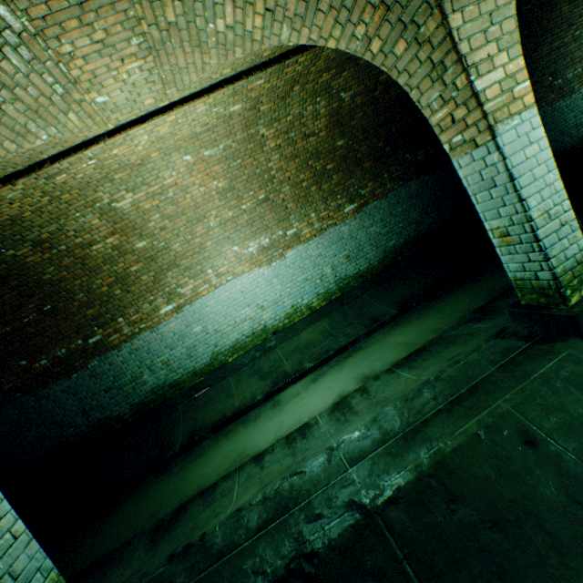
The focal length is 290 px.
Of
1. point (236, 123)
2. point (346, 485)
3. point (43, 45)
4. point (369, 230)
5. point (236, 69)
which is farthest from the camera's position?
point (369, 230)

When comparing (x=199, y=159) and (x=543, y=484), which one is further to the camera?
(x=199, y=159)

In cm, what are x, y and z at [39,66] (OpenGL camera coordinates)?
(-226, 202, -262)

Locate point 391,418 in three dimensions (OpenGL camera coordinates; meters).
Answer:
(0.93, -1.19, -2.72)

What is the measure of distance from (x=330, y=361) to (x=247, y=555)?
3871mm

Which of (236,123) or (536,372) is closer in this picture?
(536,372)

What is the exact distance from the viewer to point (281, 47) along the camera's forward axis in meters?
4.06

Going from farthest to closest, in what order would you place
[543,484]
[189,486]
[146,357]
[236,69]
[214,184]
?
1. [146,357]
2. [214,184]
3. [189,486]
4. [236,69]
5. [543,484]

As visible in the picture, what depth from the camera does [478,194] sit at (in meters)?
2.69

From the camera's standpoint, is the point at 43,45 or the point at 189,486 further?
the point at 189,486

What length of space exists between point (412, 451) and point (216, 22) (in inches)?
170

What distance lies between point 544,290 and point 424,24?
2407mm

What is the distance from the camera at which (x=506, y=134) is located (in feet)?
7.61

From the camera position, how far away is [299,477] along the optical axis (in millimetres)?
2631

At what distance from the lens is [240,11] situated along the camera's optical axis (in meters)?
2.77

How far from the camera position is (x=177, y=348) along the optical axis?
6.70 metres

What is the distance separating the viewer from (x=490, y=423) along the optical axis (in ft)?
7.07

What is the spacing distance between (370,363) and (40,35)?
5389mm

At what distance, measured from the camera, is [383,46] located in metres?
2.55

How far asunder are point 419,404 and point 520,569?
1.22 m

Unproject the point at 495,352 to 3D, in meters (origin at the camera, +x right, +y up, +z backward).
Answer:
(1.98, -0.59, -2.83)

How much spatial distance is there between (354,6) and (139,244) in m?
5.37

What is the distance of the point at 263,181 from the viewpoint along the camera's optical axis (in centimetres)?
650
